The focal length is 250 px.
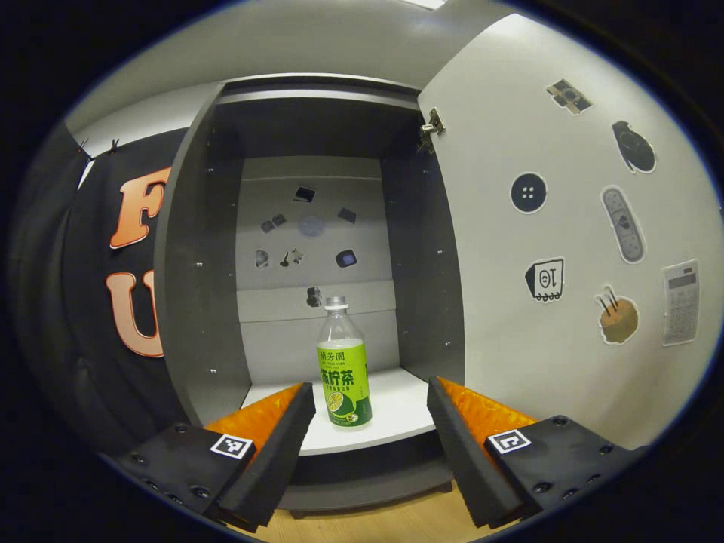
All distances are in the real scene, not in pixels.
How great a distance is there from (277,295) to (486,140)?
0.490 metres

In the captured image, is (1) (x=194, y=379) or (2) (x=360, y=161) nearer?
(1) (x=194, y=379)

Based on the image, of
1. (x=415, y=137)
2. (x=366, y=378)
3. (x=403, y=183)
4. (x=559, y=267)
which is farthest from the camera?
(x=403, y=183)

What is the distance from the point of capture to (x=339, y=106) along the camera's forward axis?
342mm

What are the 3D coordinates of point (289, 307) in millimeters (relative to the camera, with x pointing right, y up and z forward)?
(-157, -87, 498)

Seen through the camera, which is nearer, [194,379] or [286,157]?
[194,379]

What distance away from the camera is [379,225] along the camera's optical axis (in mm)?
596

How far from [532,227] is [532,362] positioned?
0.151 metres

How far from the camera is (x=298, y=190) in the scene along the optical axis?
1.826 ft

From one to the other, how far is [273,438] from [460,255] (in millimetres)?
302

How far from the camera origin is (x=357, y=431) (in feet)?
0.866

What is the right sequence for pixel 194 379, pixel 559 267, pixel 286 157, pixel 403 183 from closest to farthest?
1. pixel 559 267
2. pixel 194 379
3. pixel 403 183
4. pixel 286 157

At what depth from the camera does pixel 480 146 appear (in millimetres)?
233

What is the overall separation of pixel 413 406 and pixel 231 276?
1.438 ft

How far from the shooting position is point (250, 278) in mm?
491

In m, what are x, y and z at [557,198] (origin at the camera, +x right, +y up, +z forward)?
(0.169, 0.073, 0.149)

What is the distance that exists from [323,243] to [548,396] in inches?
20.82

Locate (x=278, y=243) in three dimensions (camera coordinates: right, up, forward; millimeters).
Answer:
(-191, 74, 526)

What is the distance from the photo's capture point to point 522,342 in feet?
0.648

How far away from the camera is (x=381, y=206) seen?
607 millimetres

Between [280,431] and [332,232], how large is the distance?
1.701 ft

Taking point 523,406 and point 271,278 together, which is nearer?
point 523,406

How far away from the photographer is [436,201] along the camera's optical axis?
0.367 metres
